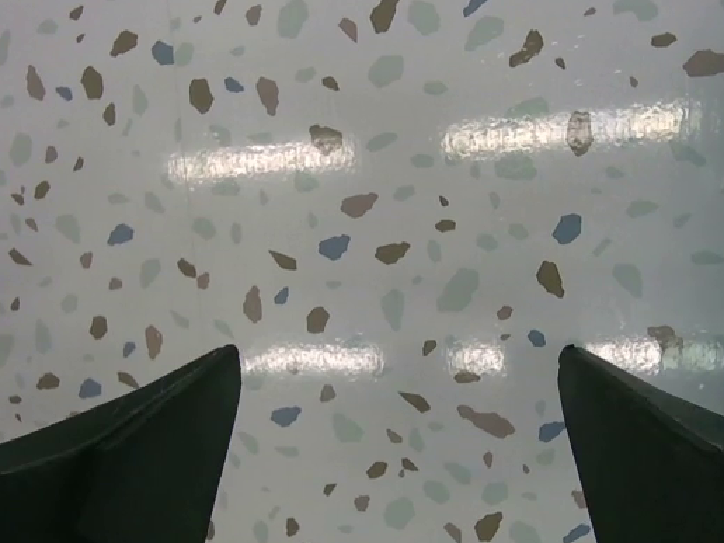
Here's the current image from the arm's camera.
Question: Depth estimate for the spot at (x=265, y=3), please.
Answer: I'd say 29.9 cm.

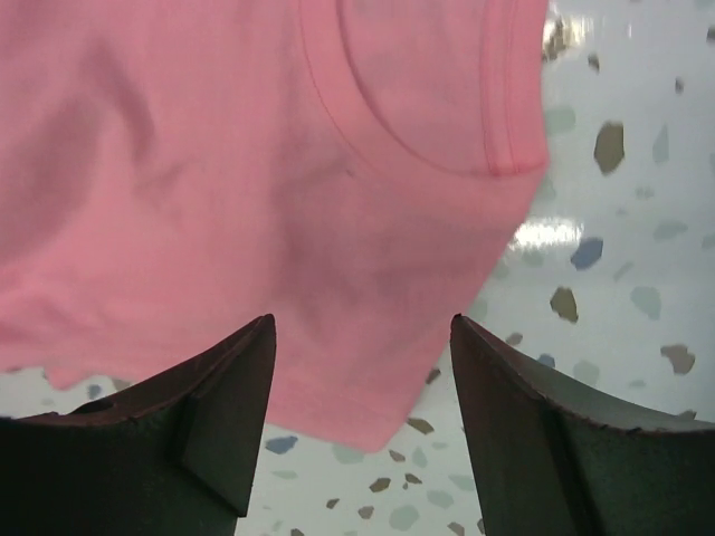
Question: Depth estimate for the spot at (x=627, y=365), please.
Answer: I'd say 21.2 cm.

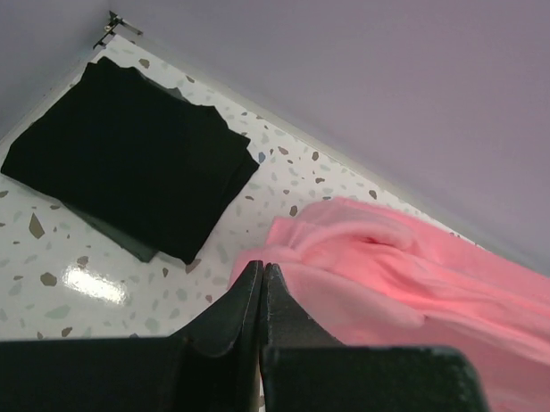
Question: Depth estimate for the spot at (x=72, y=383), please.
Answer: I'd say 3.1 cm.

